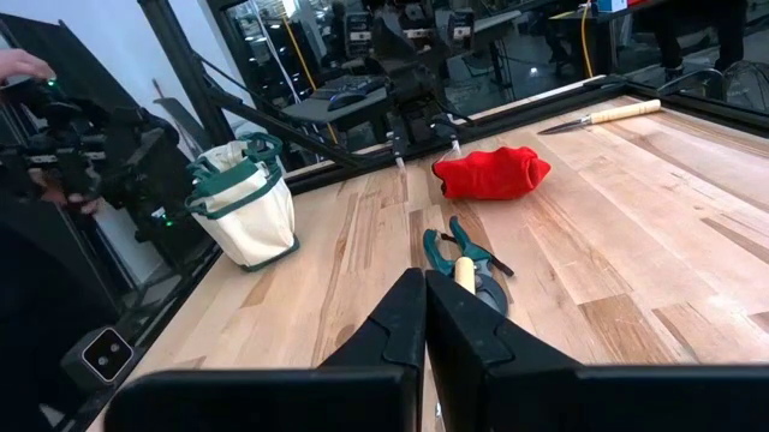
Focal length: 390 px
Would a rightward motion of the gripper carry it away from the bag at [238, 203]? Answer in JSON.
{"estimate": true}
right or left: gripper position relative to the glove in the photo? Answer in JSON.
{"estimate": "left"}
